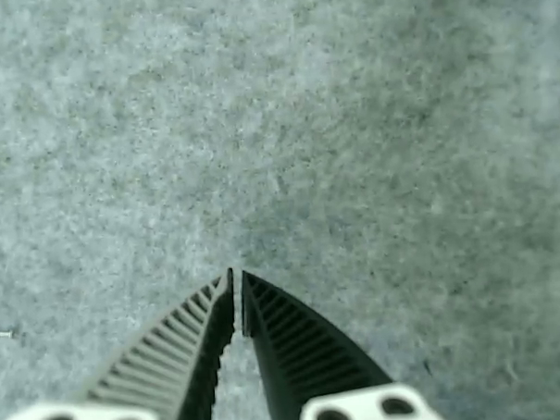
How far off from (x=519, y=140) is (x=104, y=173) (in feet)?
0.471

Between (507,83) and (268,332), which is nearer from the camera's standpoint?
(268,332)

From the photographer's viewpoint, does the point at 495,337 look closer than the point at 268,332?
No

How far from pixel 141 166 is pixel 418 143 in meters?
0.097

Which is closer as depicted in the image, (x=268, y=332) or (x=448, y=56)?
(x=268, y=332)

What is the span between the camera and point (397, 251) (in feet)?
0.483

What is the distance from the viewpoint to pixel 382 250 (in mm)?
148

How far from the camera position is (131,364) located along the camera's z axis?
83mm

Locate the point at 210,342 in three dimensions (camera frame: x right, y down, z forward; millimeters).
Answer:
(-16, 30, 94)

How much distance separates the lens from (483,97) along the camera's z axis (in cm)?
14.3

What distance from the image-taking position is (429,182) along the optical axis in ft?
0.476

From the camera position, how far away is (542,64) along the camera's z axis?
0.464 feet

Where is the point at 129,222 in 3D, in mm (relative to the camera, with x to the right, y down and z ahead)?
(-55, 5, 151)

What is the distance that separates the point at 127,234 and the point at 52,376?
0.062m

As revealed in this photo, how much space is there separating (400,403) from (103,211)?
0.119m

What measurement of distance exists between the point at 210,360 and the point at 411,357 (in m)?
0.087

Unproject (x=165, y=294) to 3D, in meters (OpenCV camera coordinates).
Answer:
(-0.042, 0.031, 0.153)

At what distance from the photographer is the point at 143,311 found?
0.153m

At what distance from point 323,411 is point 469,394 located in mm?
107

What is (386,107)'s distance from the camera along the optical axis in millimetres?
144

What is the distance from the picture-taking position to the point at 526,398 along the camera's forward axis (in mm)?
152
